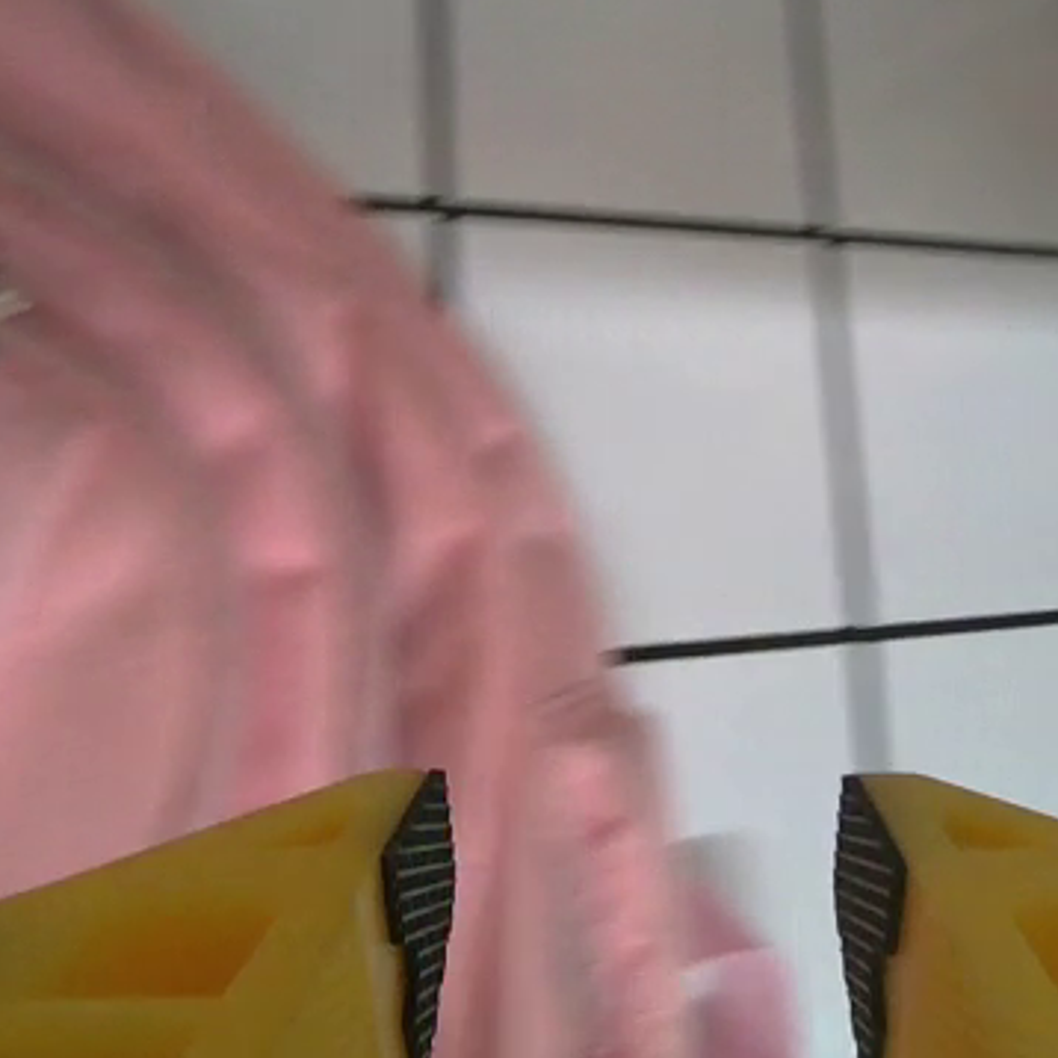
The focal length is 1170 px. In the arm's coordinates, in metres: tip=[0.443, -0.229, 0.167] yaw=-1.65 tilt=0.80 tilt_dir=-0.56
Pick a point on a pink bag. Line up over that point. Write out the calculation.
Pink bag: pixel (90, 441)
Spot straight below the gripper: (363, 752)
Gap right in the picture ≈ -0.044 m
Gap up in the picture ≈ 0.046 m
Picture right, in the arm's axes = (cos(yaw), sin(yaw)) = (cos(-1.65), sin(-1.65)) = (-0.079, -0.997)
Picture up, in the arm's axes = (-sin(yaw), cos(yaw)) = (0.997, -0.079)
Move = gap right * picture right + gap up * picture up = -0.044 * (-0.079, -0.997) + 0.046 * (0.997, -0.079) = (0.049, 0.040) m
Target = tip + move = (0.443, -0.229) + (0.049, 0.040) = (0.492, -0.189) m
Length of the move = sqrt(0.049^2 + 0.040^2) = 0.063 m
Already lined up (within 0.02 m)? 0.063 >= 0.02, so no
